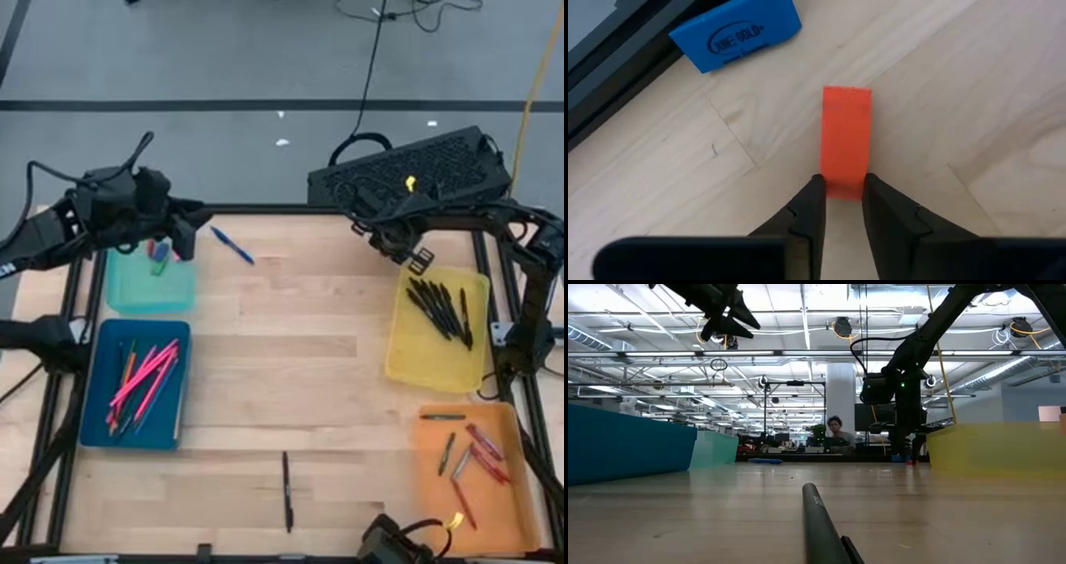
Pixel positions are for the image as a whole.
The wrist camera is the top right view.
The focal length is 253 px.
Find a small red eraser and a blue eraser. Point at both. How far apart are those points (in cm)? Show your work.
Small red eraser: pixel (846, 140), depth ≈ 9.2 cm
Blue eraser: pixel (735, 35), depth ≈ 9.7 cm
Difference across the image ≈ 5.9 cm
Depth difference = 9.7 − 9.2 = 0.5 cm
Straight-line distance = √(difference across the image² + depth difference²) = √(5.9² + 0.5²) = 5.9 cm
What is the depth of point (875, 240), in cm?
8.7
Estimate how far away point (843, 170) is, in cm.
9.3
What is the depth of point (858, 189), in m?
0.094
